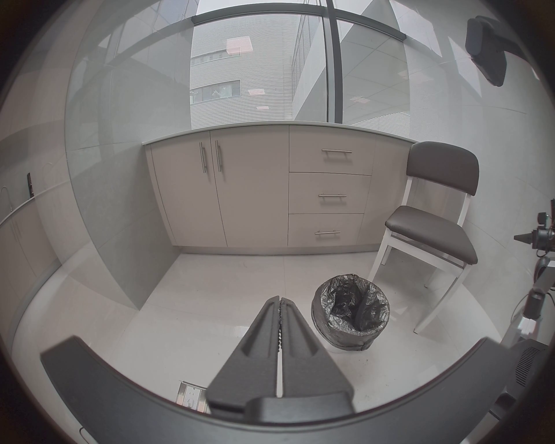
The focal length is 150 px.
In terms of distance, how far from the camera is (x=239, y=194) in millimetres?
754

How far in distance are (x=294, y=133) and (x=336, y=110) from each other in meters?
0.612

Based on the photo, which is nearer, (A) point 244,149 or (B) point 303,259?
(A) point 244,149

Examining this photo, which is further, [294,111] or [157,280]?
[294,111]

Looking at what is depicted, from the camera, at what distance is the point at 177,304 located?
24.73 inches

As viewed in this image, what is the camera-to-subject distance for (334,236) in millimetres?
875

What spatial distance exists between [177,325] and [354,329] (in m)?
0.727

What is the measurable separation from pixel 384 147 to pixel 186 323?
51.54 inches

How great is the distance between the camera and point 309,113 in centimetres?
98.9

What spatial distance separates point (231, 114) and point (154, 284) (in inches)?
52.13

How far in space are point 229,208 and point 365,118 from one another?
1224mm

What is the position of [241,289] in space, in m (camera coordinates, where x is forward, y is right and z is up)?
(0.755, -0.196, -0.363)

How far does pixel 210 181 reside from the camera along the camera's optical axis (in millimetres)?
716

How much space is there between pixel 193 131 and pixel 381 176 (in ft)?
3.274

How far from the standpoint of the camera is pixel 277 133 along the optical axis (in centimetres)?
61.7

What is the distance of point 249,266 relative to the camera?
916 mm

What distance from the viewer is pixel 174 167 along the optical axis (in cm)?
67.4

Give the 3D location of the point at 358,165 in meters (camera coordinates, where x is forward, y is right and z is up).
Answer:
(0.678, 0.415, 0.288)

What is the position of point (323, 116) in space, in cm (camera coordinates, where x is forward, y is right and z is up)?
(100.2, 36.1, 83.4)

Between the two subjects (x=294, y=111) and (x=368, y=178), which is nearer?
(x=368, y=178)

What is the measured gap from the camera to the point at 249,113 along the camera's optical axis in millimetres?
1004
